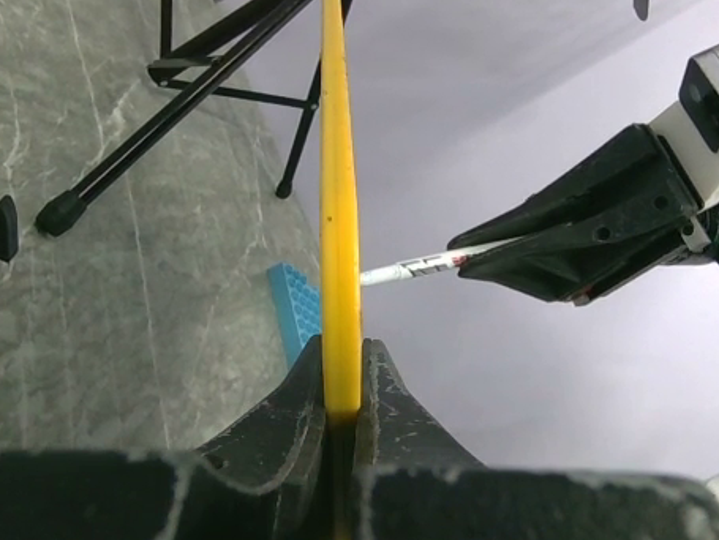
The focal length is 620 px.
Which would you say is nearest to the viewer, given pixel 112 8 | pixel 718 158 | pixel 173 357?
pixel 718 158

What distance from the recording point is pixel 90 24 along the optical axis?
1.702 feet

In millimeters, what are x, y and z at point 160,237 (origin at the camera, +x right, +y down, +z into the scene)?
(-153, -25, 480)

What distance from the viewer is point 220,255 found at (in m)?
0.56

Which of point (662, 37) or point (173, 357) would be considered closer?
point (173, 357)

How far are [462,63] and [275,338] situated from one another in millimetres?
469

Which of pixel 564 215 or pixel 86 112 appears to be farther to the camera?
pixel 86 112

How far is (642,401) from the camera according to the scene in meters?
0.79

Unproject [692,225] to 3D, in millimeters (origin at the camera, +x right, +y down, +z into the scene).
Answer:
(178, -24, 323)

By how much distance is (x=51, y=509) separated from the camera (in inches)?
1.29

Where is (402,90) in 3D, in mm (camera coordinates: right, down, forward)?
(59, -245, 848)

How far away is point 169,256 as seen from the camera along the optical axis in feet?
1.59

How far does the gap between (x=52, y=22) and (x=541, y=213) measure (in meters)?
0.38

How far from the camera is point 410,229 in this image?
2.791ft

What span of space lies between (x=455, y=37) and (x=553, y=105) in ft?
0.53

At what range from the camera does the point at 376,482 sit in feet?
0.11

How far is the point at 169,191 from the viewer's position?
1.727 ft

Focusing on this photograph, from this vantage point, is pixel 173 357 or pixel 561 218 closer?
pixel 561 218

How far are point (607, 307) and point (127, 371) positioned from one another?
0.63 m

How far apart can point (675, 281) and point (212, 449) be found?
0.82 meters

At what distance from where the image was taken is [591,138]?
0.80m

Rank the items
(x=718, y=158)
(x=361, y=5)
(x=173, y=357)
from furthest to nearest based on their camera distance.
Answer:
(x=361, y=5)
(x=173, y=357)
(x=718, y=158)
